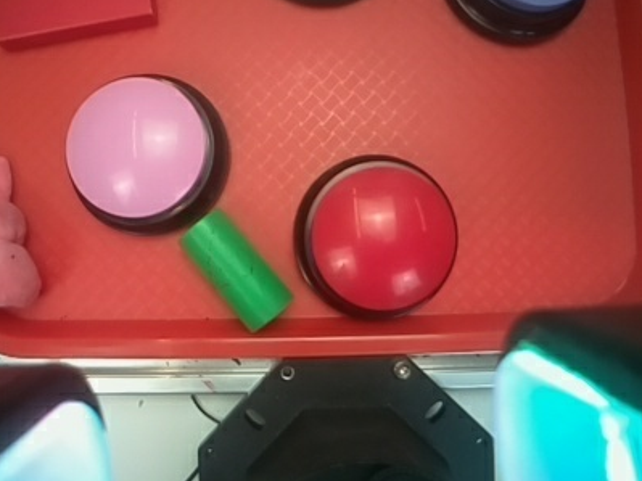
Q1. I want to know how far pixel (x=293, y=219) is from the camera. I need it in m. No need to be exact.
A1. That's 0.29 meters.

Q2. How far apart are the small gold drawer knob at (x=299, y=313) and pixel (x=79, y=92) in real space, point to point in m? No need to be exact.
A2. I can't answer that: there isn't a small gold drawer knob in the photo.

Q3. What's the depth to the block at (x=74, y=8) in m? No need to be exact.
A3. 0.27 meters or so.

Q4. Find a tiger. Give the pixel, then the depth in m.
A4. There isn't a tiger in this view.

